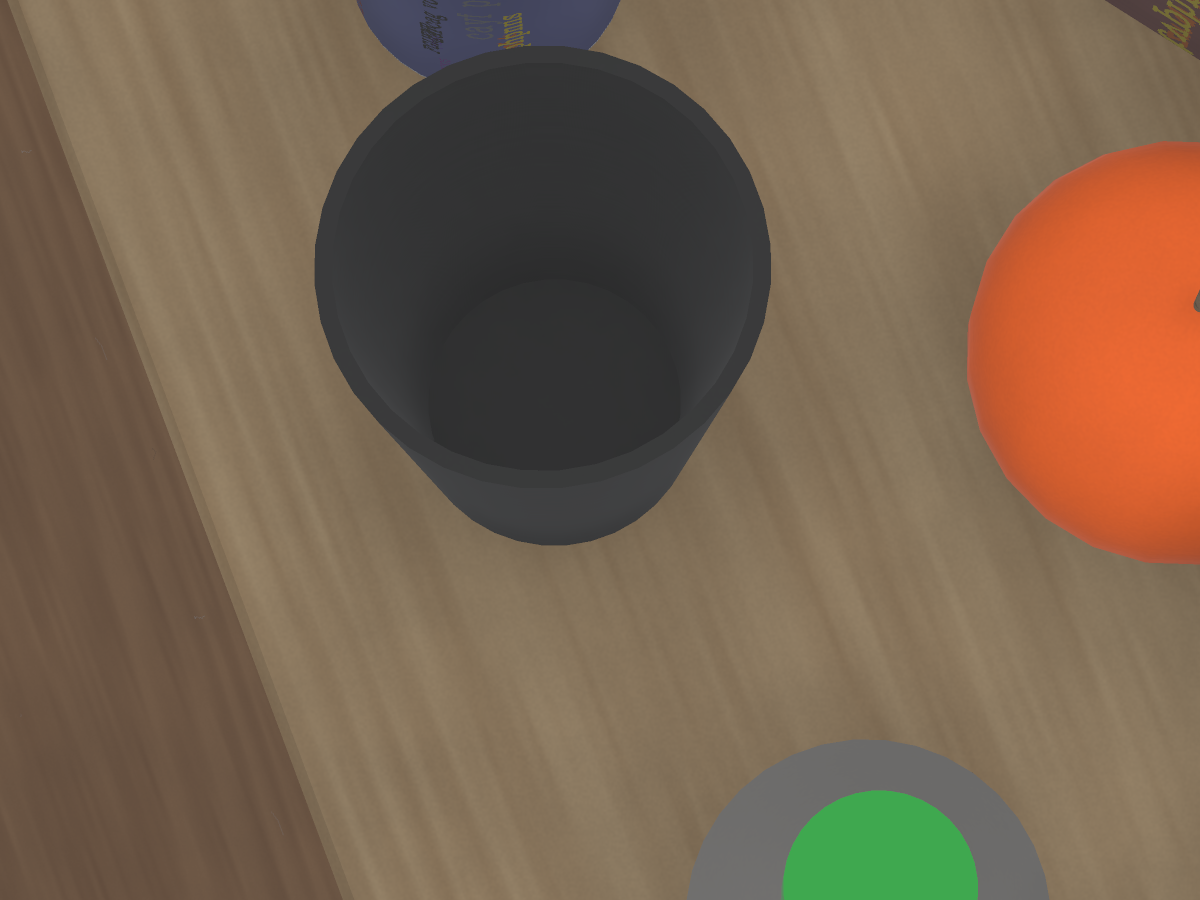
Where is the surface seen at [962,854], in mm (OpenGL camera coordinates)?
(56, -62, -744)

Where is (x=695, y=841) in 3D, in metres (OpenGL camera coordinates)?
(0.018, -0.072, -0.887)

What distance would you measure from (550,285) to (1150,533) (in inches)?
5.04

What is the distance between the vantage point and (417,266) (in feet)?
2.833

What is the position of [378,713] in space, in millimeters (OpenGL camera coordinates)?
(-41, -49, -893)

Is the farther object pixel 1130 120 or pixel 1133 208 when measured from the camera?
pixel 1130 120

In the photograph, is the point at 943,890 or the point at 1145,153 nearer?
the point at 943,890

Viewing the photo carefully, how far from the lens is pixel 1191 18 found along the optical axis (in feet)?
2.951

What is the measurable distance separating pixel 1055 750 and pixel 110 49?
22.3 centimetres

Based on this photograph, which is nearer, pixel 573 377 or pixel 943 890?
pixel 943 890

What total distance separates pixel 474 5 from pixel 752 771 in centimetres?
15.0

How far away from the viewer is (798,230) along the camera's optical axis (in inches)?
35.89

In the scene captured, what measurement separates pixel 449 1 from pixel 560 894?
164mm

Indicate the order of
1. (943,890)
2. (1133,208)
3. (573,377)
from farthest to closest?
(573,377), (1133,208), (943,890)

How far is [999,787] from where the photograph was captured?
2.915ft

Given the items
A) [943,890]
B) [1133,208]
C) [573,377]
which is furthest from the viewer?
[573,377]

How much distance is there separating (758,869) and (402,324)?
0.147 meters

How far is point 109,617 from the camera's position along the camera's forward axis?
1755mm

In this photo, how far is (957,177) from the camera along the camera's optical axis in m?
0.914

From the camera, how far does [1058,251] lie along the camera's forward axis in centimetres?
84.7

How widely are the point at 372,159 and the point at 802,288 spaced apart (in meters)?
0.127

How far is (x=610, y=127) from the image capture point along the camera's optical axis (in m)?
0.830

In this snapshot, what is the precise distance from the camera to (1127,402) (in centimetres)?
83.6
